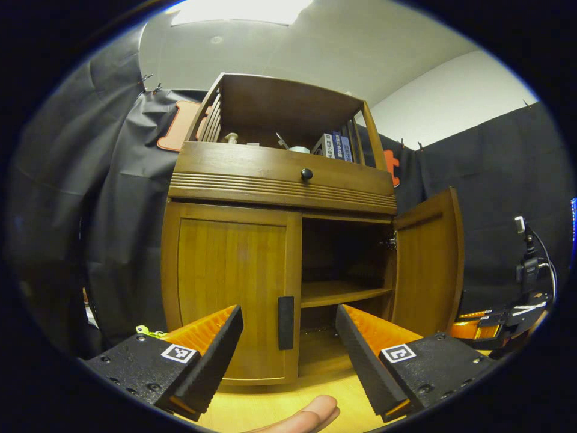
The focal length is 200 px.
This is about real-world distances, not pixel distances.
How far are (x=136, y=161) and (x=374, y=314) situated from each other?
3.354 ft

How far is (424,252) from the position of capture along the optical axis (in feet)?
1.115

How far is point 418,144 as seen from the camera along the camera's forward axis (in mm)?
1137

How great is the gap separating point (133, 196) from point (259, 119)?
61.6cm

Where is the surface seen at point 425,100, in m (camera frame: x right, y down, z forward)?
(1.182, -1.155, 1.047)

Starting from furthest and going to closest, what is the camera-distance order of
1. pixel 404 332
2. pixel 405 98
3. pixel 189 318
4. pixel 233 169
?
pixel 405 98
pixel 233 169
pixel 189 318
pixel 404 332

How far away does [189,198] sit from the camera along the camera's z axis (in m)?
0.320

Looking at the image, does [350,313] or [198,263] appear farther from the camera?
[198,263]

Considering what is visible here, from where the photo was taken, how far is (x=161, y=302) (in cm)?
54.8

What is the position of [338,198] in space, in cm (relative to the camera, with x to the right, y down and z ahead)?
(10.6, -4.3, 39.9)

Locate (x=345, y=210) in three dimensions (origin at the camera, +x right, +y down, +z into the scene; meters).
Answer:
(0.124, -0.014, 0.403)

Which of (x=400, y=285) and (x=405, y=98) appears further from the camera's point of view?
(x=405, y=98)

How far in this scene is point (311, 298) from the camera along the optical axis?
391 millimetres

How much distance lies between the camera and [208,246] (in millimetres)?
307

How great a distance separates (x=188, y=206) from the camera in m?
0.312

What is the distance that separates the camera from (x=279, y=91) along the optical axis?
0.579 meters

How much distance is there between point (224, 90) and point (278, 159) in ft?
1.597

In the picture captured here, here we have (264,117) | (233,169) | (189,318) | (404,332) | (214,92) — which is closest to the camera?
(404,332)

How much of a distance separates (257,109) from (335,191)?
556 mm

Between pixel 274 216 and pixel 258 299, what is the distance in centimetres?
17.5

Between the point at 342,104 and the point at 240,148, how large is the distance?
1.740ft

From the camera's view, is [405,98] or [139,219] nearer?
[139,219]

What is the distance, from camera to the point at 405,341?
71mm
